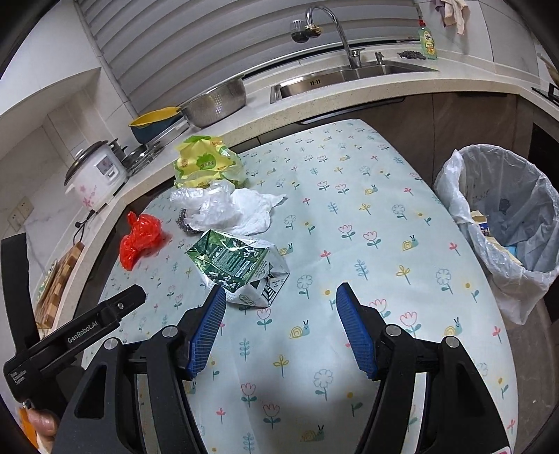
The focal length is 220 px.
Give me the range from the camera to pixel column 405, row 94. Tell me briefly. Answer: 39.4cm, roughly.
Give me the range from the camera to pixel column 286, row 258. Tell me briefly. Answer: 24.3cm, roughly.
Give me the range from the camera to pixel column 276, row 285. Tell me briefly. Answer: 22.3cm, roughly.
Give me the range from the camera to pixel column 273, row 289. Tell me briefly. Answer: 22.0cm, roughly.
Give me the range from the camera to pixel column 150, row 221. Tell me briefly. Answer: 33.6cm, roughly.
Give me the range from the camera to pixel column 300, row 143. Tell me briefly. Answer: 43.3cm, roughly.
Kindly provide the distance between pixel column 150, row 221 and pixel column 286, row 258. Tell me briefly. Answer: Looks like 26.1cm.
